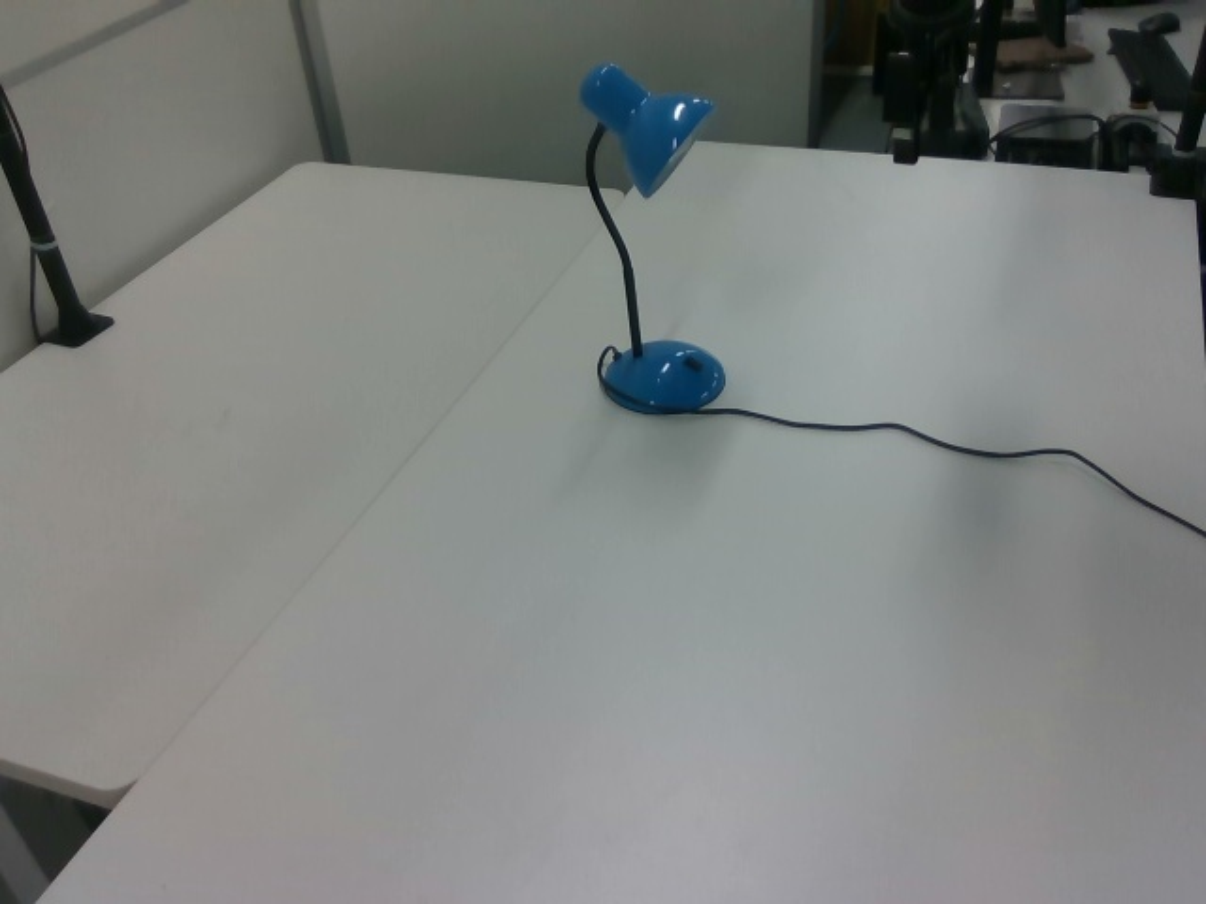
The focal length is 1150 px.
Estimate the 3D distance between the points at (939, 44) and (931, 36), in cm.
2.4
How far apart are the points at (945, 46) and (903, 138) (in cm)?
9.1
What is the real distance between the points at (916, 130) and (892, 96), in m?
0.042
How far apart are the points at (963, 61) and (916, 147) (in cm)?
12.0
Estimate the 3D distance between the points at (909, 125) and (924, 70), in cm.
5.1
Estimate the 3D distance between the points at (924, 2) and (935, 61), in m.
0.055
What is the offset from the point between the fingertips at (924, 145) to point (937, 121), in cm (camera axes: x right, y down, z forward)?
2.0, -3.0, 2.6
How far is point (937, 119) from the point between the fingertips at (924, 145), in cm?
4.5
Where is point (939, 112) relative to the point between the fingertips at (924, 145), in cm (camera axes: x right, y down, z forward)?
2.0, -3.8, 2.0
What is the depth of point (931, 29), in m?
0.979
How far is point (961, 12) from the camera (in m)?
0.975
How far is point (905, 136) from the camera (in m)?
1.022
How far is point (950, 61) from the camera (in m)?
1.036
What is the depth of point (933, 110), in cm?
109.6
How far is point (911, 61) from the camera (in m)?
0.969
